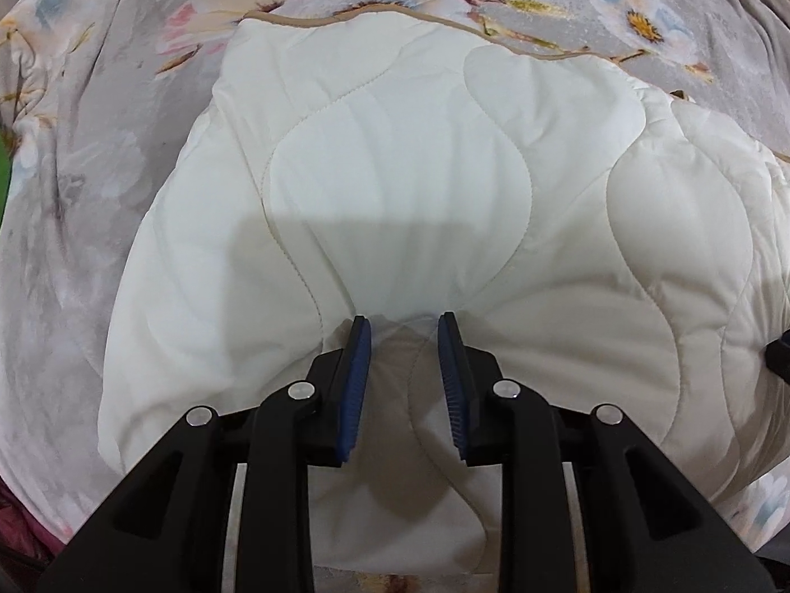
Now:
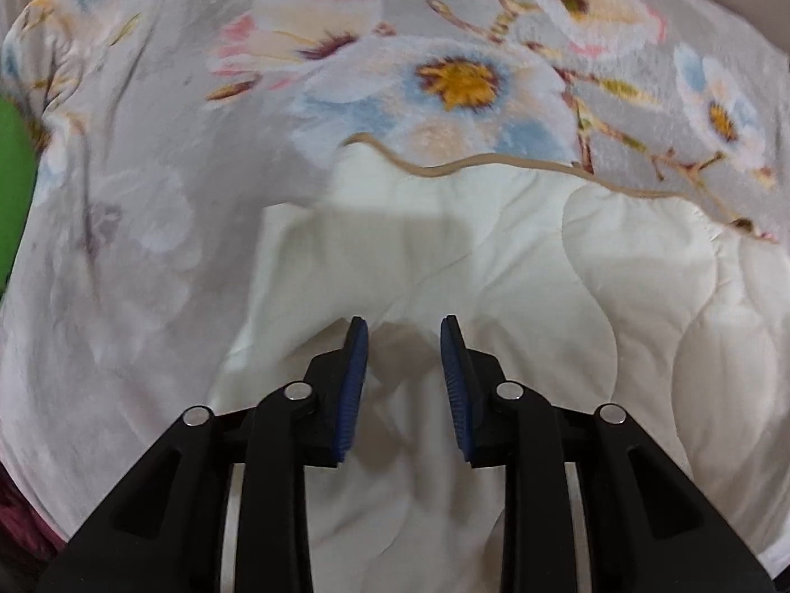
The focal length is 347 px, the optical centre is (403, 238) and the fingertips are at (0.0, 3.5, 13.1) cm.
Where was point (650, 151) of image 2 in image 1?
[562, 48]
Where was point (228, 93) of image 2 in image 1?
[174, 64]
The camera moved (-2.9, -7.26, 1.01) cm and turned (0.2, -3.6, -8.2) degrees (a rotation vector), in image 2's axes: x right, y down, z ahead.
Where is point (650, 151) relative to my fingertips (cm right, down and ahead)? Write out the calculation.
Match in image 1: (562, 48)
Lens distortion: too large to triangulate
Depth ≈ 23.5 cm
Right of the camera ≈ 21.1 cm
Down from the camera ≈ -7.4 cm
Offset = (right, down, depth) − fingertips = (21.1, -7.4, 23.5) − (0.0, 3.5, 13.1) = (21.1, -10.9, 10.4) cm
Would closing now pinch that exact spot? no
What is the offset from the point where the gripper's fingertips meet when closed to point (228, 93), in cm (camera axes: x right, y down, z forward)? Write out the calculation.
Match in image 1: (174, 64)
Lens distortion: too large to triangulate
Depth ≈ 25.9 cm
Right of the camera ≈ -15.5 cm
Down from the camera ≈ -12.8 cm
Offset = (right, down, depth) − fingertips = (-15.5, -12.8, 25.9) − (0.0, 3.5, 13.1) = (-15.5, -16.3, 12.8) cm
Would closing now pinch that exact spot? no
